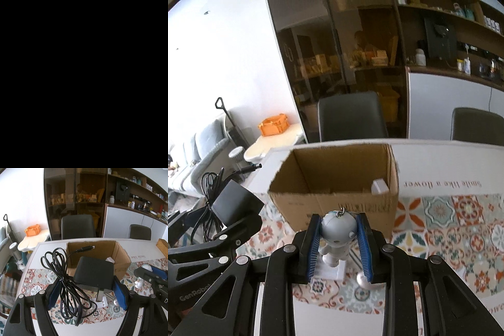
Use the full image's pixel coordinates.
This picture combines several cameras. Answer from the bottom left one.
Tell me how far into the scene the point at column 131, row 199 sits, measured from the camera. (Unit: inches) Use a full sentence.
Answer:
Along the camera's viewing axis, the point at column 131, row 199 is 42.6 inches out.
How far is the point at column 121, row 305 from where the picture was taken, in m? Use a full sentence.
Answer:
The depth of the point at column 121, row 305 is 0.061 metres.
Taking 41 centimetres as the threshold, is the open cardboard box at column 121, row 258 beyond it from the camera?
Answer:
No
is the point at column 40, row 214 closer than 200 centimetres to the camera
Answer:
Yes
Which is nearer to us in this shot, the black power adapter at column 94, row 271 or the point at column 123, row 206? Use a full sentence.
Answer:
Of the black power adapter at column 94, row 271 and the point at column 123, row 206, the one in front from the camera's view is the black power adapter at column 94, row 271.
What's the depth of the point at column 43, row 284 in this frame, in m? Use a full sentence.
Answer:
Looking through the camera, the point at column 43, row 284 is about 0.343 metres away.
